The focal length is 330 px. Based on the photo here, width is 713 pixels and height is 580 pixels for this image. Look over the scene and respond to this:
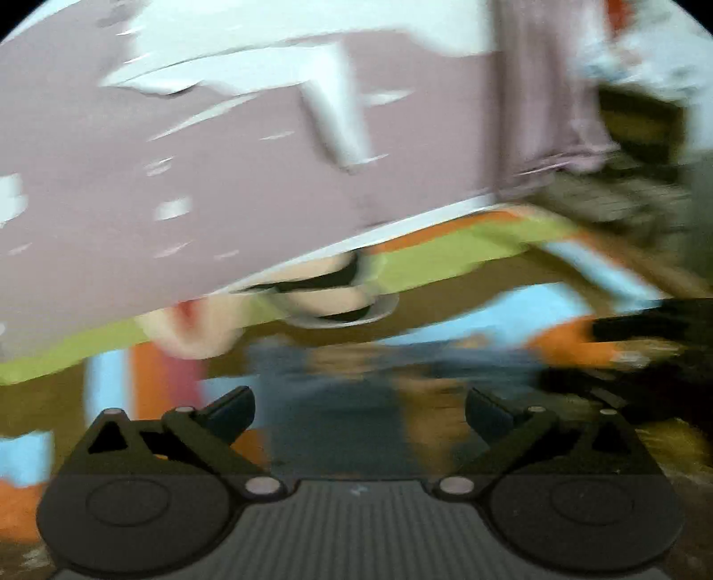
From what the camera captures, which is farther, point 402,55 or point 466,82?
point 466,82

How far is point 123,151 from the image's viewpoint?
273mm

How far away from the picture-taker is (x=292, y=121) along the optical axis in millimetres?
373

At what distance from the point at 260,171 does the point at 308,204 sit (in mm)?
87

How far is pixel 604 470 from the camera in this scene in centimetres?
5.1

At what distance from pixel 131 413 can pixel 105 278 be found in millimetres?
197

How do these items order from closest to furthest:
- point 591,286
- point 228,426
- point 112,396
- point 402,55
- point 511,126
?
1. point 228,426
2. point 112,396
3. point 591,286
4. point 402,55
5. point 511,126

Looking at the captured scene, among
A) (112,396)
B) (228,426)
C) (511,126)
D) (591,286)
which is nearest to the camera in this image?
(228,426)

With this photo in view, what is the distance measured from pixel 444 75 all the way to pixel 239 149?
0.371m

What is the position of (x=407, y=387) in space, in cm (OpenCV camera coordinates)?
(3.2, 5.4, 21.8)

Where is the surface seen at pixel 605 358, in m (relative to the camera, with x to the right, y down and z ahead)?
(0.251, 0.052, 0.266)

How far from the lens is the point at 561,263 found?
1.244 ft

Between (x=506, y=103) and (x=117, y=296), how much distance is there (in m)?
0.735

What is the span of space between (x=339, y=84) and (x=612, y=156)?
1.999ft

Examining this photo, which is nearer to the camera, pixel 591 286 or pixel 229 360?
pixel 229 360

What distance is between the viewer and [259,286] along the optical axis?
0.371 m

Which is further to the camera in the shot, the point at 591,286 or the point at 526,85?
the point at 526,85

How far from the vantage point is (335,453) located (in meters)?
0.187

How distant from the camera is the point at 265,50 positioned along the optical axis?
302mm

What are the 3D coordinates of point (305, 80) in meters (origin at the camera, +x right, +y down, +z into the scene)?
(-0.071, -0.294, 0.350)

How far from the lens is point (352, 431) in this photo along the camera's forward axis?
19.5 cm

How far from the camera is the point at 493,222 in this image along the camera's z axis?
0.443m

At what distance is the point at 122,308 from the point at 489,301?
17.90 inches
